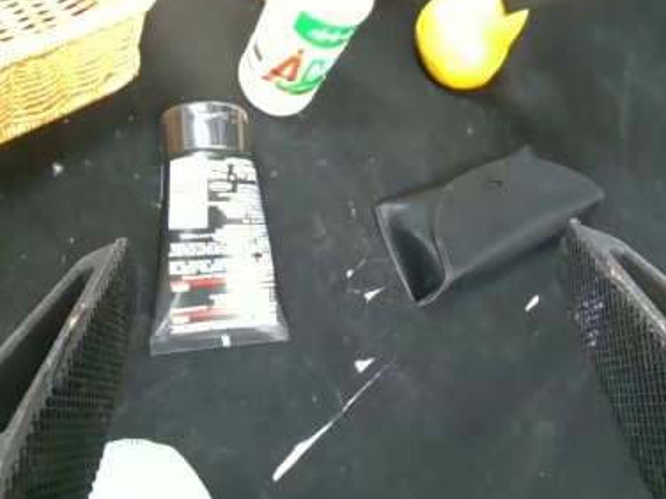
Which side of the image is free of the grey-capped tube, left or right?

right

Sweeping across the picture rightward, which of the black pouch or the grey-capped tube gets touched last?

the black pouch

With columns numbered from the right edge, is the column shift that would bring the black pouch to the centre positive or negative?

positive

